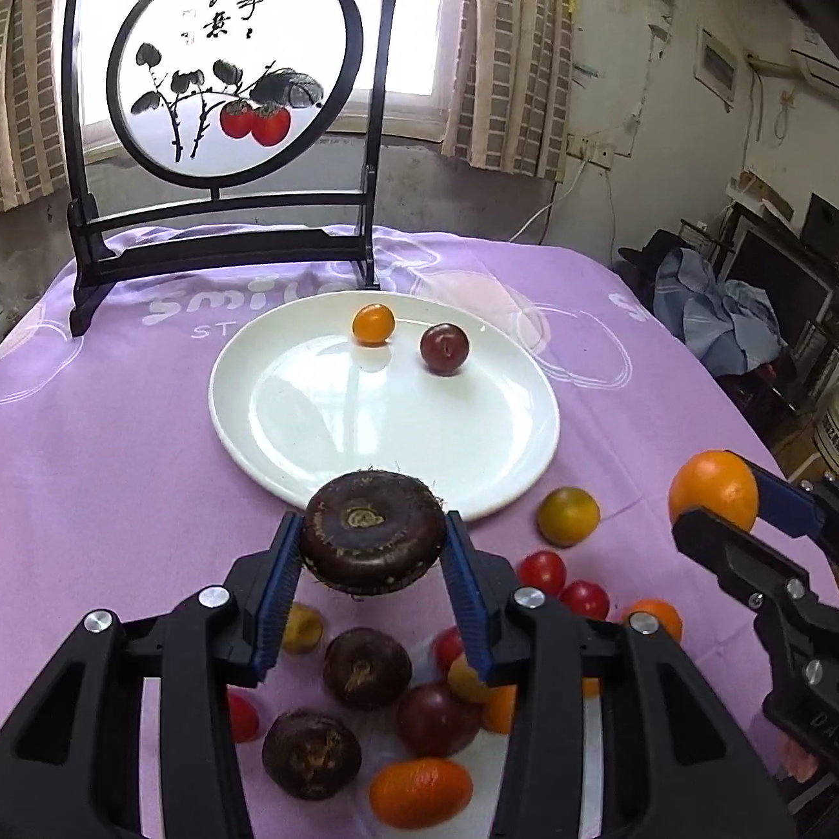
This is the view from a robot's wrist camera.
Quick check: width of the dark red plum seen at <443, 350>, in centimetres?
4.1 cm
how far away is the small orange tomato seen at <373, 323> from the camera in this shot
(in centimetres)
33.7 cm
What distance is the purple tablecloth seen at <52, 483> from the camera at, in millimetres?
218 mm
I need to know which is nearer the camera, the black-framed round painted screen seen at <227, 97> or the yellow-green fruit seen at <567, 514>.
The yellow-green fruit
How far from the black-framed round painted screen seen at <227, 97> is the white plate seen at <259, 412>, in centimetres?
32.3 cm
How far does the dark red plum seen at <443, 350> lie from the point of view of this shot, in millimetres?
311 mm
